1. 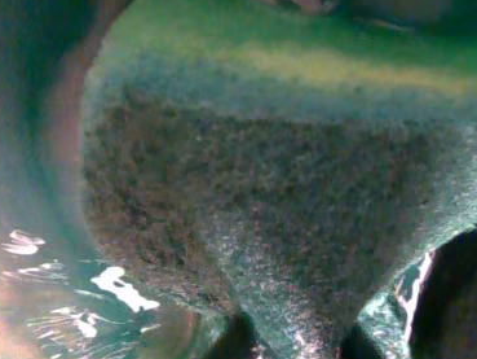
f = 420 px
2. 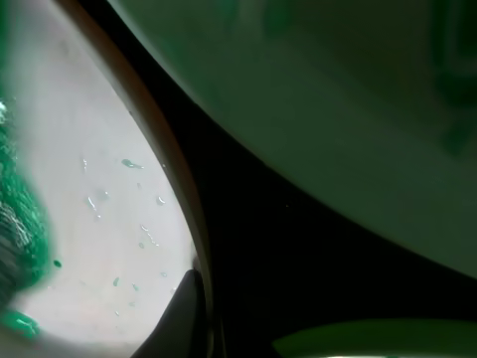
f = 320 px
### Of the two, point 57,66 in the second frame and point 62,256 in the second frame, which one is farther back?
point 62,256 in the second frame

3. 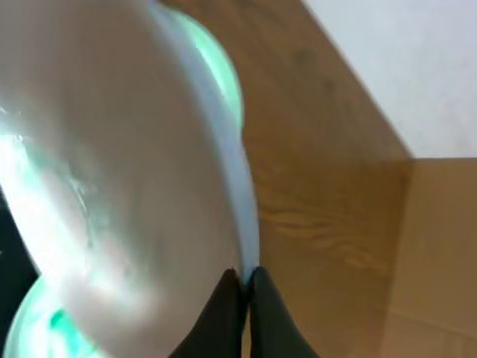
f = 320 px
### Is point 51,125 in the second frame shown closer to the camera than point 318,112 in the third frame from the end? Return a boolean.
False

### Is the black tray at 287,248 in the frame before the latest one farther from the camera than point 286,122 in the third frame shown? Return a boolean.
False

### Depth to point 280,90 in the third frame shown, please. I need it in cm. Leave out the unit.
49.2

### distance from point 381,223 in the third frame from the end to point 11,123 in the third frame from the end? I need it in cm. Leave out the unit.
6.5

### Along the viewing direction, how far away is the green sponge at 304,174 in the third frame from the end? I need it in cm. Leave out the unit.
6.5

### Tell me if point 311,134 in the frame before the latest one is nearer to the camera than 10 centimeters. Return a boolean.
True

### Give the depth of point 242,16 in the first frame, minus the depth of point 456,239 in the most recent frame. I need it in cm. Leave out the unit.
-63.7

